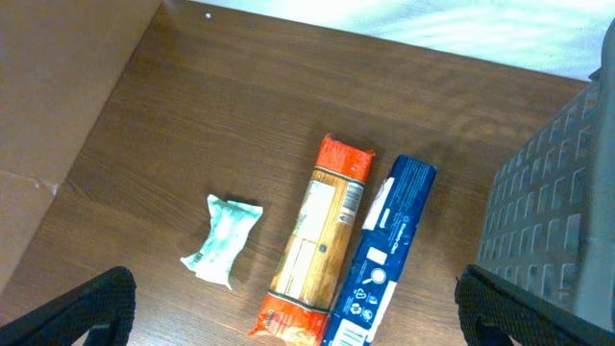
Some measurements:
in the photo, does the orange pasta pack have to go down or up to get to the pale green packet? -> up
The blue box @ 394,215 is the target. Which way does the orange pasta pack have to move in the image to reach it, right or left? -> right
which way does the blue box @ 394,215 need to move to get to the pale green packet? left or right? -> left
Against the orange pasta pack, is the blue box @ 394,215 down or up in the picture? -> up
